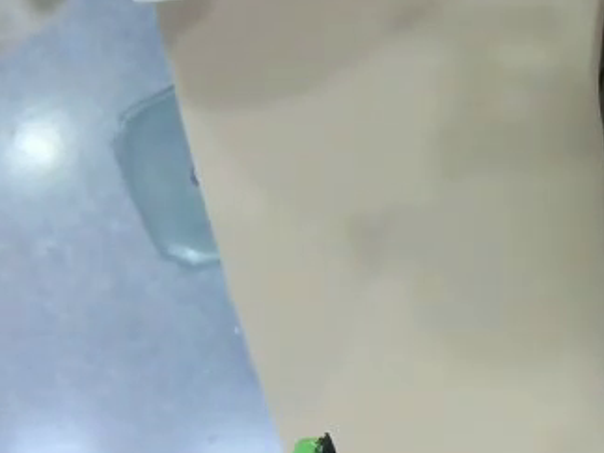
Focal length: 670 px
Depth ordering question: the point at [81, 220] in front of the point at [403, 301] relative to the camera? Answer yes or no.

no

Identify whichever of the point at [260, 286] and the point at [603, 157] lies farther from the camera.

the point at [260, 286]

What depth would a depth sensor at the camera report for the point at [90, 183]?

about 152.5 cm

